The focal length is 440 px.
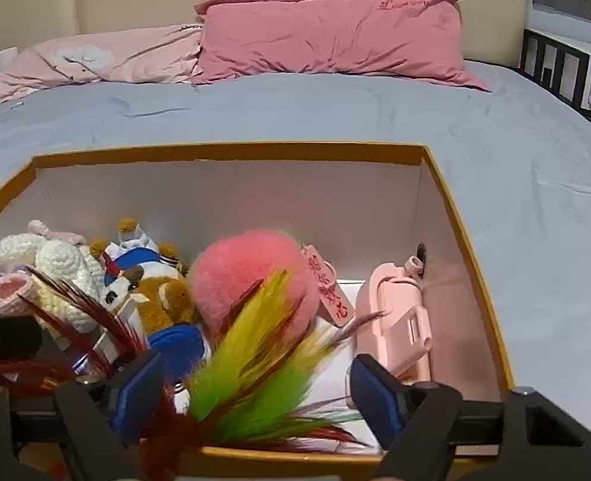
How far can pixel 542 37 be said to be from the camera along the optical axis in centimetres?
107.7

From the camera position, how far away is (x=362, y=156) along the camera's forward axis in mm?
285

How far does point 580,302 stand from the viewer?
1.074 feet

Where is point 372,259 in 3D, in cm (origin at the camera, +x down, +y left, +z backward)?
(1.4, -5.8, -33.1)

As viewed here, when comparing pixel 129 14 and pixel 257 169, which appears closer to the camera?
pixel 257 169

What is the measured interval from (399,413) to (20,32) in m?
1.611

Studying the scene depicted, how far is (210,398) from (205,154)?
187mm

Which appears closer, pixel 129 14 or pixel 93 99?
pixel 93 99

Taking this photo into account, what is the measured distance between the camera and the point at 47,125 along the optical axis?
74.3cm

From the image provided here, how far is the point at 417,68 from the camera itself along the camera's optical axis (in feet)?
3.054

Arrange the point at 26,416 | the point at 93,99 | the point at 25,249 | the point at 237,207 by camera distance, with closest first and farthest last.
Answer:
the point at 26,416, the point at 25,249, the point at 237,207, the point at 93,99

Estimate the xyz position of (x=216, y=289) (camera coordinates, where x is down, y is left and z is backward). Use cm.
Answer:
(3.0, 4.8, -26.9)

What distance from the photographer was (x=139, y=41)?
1.060 meters

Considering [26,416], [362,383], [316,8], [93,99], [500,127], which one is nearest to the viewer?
[26,416]

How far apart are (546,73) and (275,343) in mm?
1309

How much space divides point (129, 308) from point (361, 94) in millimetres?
690

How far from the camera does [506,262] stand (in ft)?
1.232

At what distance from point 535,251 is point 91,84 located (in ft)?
3.366

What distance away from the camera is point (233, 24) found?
3.407ft

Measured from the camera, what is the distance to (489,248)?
394mm

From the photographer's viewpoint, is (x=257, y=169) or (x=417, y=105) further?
(x=417, y=105)

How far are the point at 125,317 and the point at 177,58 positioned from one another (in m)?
0.894

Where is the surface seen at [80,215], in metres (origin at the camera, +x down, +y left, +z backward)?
(-0.021, 0.172, -0.327)
